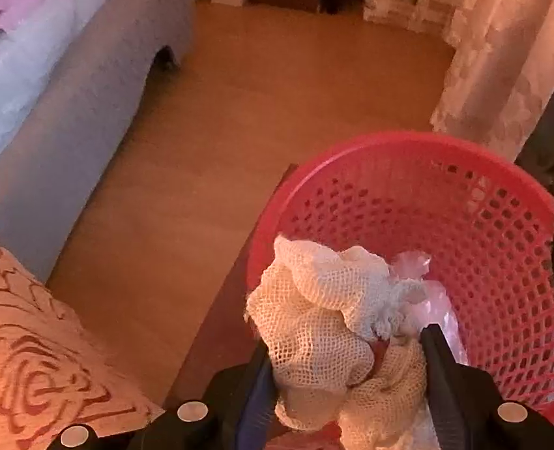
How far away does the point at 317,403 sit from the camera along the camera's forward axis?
9.8cm

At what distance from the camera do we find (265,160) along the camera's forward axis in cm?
95.8

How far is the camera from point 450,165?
0.246 m

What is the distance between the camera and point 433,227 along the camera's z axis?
0.285 metres

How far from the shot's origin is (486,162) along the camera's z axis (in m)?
0.233

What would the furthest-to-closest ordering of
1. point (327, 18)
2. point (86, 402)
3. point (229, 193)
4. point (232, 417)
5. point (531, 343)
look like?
point (327, 18) → point (229, 193) → point (531, 343) → point (86, 402) → point (232, 417)

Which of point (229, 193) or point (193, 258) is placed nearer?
point (193, 258)

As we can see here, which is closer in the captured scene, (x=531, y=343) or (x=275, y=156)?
(x=531, y=343)

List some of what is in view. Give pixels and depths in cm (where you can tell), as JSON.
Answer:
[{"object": "pink bag", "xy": [431, 288]}, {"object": "red basket", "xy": [487, 223], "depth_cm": 25.7}]

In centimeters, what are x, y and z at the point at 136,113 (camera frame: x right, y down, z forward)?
(-39.7, -30.4, 104.3)

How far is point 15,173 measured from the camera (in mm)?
634

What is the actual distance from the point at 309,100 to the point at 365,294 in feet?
3.421

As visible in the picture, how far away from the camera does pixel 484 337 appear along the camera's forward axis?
27.8 centimetres

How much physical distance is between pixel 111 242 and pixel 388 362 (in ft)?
2.763

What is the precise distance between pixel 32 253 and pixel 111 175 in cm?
29.2

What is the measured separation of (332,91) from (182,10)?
501 mm

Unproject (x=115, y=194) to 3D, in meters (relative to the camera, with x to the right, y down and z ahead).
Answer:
(-0.386, -0.073, 0.904)

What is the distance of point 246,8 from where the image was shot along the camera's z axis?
136.4cm
